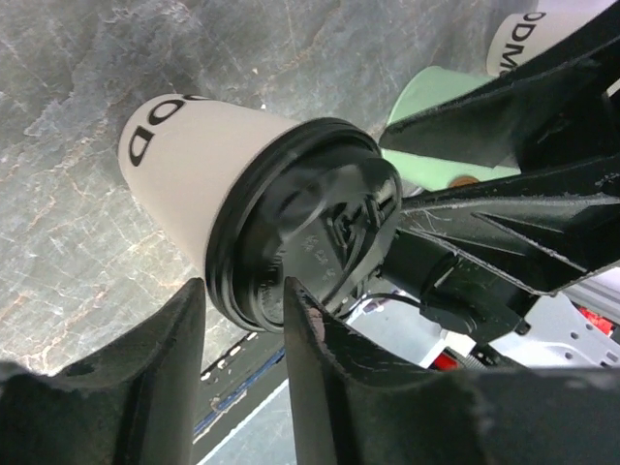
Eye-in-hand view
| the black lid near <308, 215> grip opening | 82 millimetres |
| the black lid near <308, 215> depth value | 134 millimetres |
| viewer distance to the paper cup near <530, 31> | 398 millimetres |
